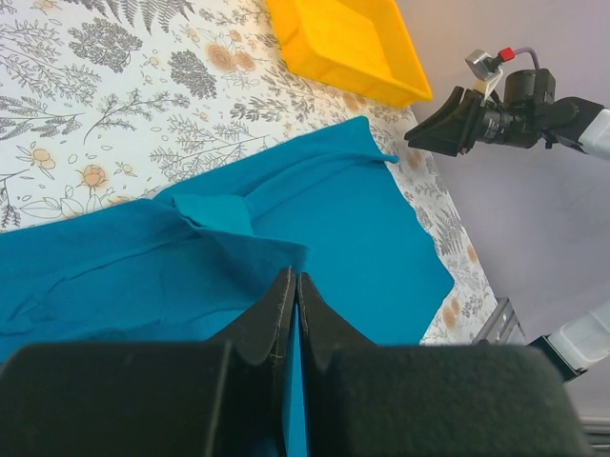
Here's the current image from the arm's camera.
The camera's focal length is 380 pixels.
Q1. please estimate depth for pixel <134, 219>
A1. 31 centimeters

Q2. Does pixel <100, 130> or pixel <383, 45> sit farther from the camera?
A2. pixel <383, 45>

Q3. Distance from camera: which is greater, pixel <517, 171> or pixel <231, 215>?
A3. pixel <517, 171>

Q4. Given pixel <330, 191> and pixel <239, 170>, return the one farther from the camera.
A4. pixel <330, 191>

